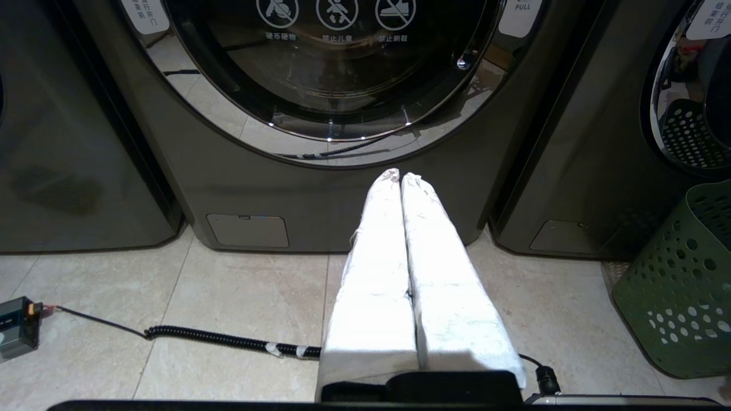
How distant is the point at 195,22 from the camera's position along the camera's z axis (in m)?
0.467

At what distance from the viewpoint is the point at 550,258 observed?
35.00 inches

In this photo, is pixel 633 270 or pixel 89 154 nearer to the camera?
pixel 89 154

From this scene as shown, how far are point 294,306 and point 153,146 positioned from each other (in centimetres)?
41.1

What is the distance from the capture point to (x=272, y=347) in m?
0.712

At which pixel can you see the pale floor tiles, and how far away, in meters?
(228, 309), 0.780 meters

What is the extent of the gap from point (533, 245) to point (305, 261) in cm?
52.3

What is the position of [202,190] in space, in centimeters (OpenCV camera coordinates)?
(-30.8, -3.5, 70.0)

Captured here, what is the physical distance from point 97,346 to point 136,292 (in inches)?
4.71

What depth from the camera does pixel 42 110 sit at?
1.867ft

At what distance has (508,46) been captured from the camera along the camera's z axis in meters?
0.507

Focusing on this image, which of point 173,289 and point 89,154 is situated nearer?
point 89,154

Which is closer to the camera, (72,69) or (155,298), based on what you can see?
(72,69)

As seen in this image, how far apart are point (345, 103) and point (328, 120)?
0.135ft

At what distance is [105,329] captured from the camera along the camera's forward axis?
744 millimetres

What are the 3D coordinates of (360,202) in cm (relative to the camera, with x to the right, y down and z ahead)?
(-1.1, -1.4, 73.0)

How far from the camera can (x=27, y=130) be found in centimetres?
59.3

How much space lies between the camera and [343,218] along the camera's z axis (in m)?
0.766
